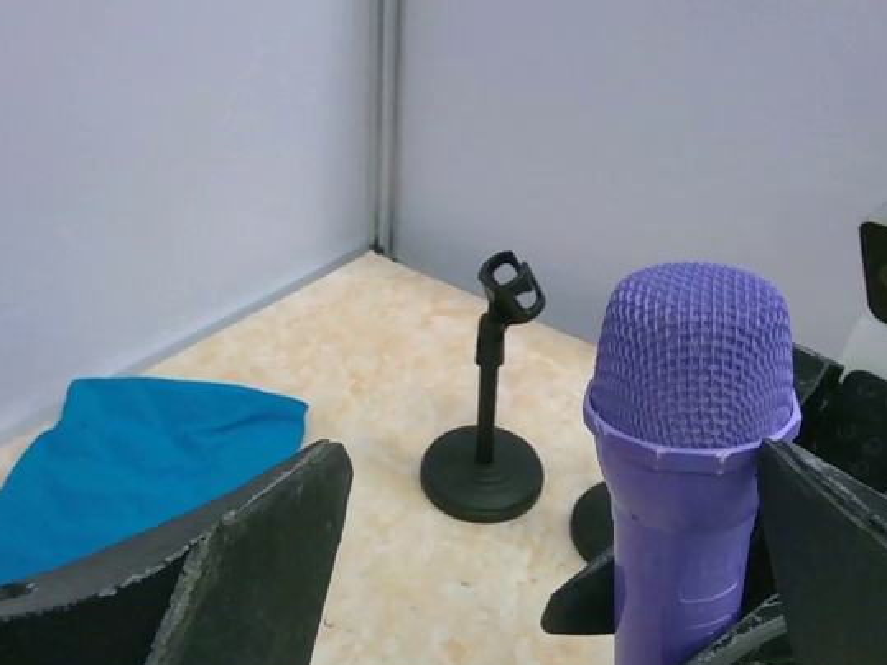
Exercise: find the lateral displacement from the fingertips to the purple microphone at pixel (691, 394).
right 2.9 centimetres
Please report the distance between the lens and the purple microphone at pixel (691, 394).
14.7 centimetres
